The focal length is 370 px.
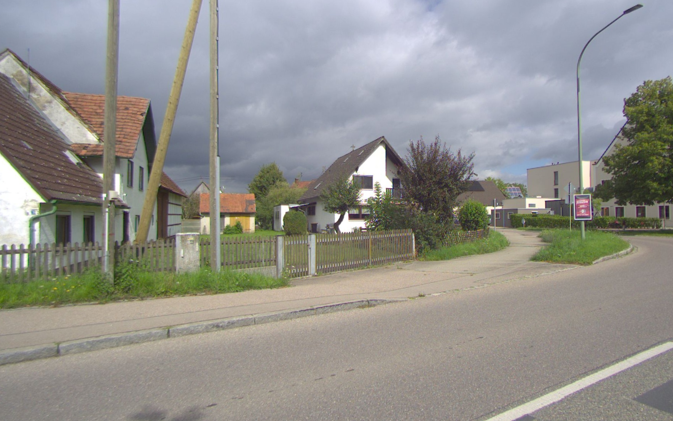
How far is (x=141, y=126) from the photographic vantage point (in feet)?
68.6

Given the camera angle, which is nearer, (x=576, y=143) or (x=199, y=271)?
(x=199, y=271)

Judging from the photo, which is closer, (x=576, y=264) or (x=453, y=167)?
(x=576, y=264)

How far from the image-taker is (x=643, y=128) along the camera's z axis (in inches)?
1074

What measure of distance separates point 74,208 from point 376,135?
92.4ft

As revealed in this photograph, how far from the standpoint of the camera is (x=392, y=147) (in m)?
36.5

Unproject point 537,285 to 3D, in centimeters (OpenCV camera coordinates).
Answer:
(406, 146, 747)

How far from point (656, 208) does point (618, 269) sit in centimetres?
4490

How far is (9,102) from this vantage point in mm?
13517

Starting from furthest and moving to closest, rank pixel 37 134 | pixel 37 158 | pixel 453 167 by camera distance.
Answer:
pixel 453 167 → pixel 37 134 → pixel 37 158

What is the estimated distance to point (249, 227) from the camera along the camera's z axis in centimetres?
4474

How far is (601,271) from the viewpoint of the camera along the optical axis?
364 inches

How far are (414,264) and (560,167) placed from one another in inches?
2581

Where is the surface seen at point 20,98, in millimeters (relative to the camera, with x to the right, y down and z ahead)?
(-12757, -4335, 15432)

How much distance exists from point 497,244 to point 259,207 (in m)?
36.0

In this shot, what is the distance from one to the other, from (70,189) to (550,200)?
62.1 m

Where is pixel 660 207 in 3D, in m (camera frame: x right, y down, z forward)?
(37.24, -0.31, 42.21)

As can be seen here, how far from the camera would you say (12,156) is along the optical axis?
32.3 ft

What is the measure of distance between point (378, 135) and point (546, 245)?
24.9 meters

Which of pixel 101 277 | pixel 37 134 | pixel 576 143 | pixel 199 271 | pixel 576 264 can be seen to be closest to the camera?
pixel 101 277

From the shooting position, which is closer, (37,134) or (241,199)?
(37,134)

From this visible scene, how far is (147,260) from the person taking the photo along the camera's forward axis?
8263 mm

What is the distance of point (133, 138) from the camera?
17.4m
